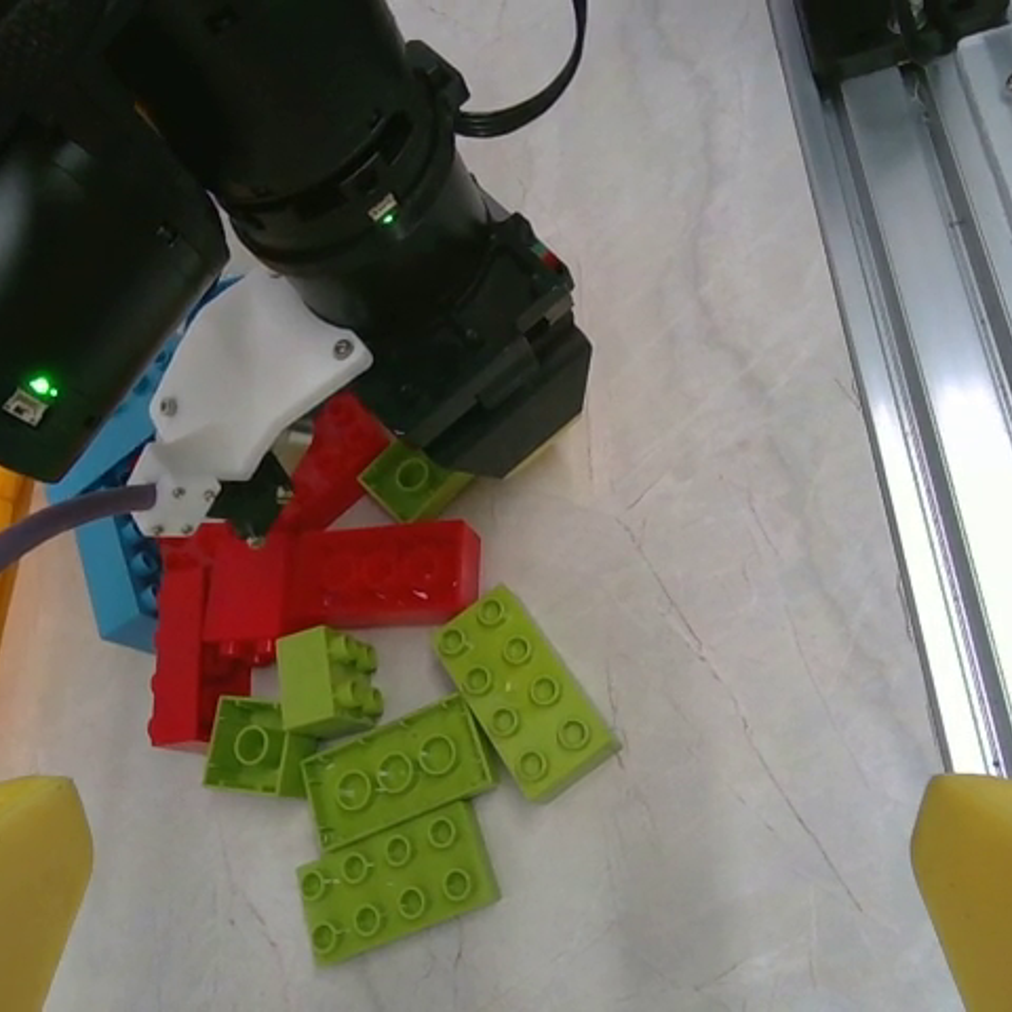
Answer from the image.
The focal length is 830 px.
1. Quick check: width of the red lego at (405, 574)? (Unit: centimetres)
3.4 centimetres
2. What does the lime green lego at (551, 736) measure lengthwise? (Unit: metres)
0.064 metres
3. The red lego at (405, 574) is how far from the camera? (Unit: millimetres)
289 millimetres
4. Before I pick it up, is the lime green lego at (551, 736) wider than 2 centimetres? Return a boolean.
true
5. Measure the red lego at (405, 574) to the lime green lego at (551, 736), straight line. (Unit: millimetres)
76 millimetres
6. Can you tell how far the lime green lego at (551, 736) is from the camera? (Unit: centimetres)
25.3 centimetres
